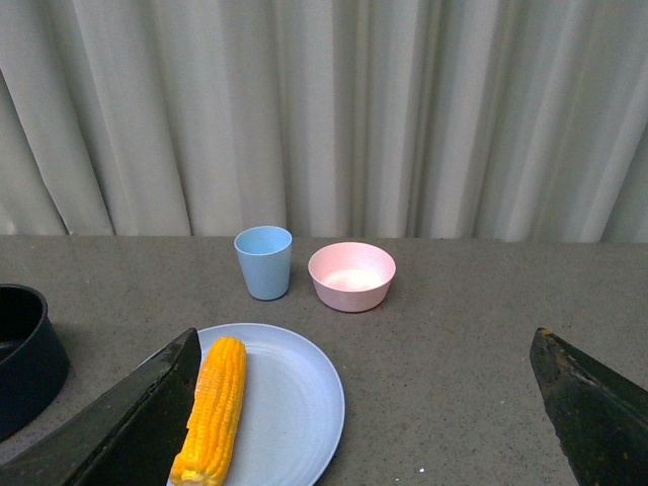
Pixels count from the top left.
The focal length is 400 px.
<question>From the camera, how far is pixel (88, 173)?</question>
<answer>66.2 cm</answer>
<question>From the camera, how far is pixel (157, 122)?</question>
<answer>60.8 cm</answer>
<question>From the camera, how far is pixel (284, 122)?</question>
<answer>63.4 cm</answer>
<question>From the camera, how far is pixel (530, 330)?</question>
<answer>50.2 cm</answer>
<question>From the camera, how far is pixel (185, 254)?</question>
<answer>66.6 cm</answer>
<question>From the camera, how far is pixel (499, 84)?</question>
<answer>60.5 cm</answer>
